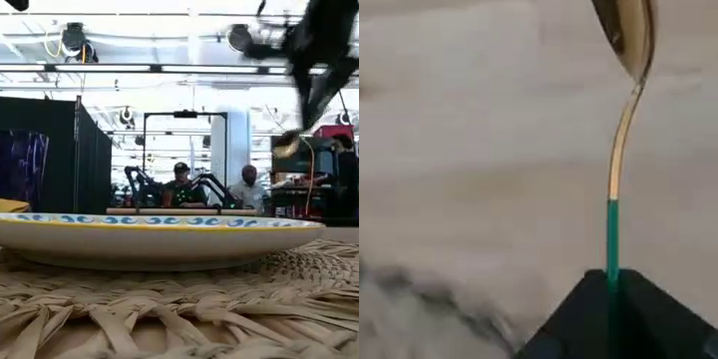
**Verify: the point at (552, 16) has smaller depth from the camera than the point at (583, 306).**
nope

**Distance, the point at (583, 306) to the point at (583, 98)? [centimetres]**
17.8

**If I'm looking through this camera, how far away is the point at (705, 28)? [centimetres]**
23.9

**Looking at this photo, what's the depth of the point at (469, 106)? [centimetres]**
25.8

